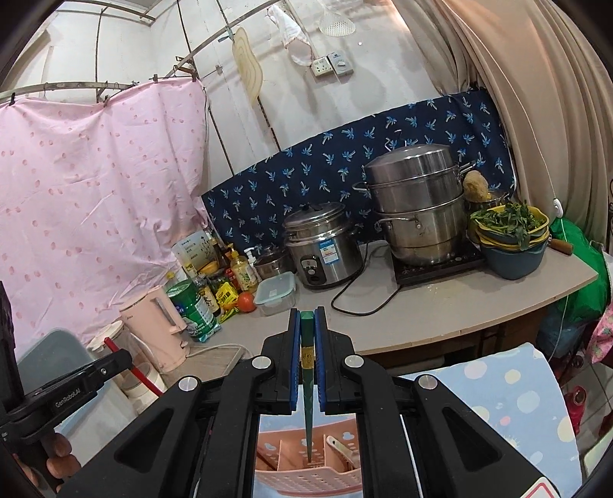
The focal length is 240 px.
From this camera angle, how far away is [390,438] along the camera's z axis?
0.134ft

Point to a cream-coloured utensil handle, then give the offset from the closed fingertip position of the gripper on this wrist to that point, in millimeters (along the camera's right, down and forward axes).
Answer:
(339, 448), offset (41, 219, 110)

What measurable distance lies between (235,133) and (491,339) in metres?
1.403

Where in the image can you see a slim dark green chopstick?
(307, 395)

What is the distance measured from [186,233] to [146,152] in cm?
45.0

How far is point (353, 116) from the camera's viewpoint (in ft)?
2.993

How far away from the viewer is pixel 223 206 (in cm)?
113.4

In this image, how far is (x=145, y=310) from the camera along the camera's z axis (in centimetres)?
56.0

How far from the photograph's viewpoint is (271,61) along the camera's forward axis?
0.866m

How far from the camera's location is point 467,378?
331 millimetres

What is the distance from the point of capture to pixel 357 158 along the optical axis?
0.879m

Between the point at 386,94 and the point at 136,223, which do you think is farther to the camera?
the point at 386,94

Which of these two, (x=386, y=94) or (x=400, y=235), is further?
(x=386, y=94)

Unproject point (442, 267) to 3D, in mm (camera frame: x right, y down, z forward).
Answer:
(378, 28, 592)

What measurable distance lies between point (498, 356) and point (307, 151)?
944 mm

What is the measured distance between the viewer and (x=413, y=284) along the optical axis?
0.649 m

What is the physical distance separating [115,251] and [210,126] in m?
0.827

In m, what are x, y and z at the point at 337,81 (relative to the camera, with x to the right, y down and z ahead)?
(0.134, -0.802, 0.856)

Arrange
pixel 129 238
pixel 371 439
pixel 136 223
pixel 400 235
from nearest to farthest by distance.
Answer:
pixel 371 439
pixel 400 235
pixel 129 238
pixel 136 223
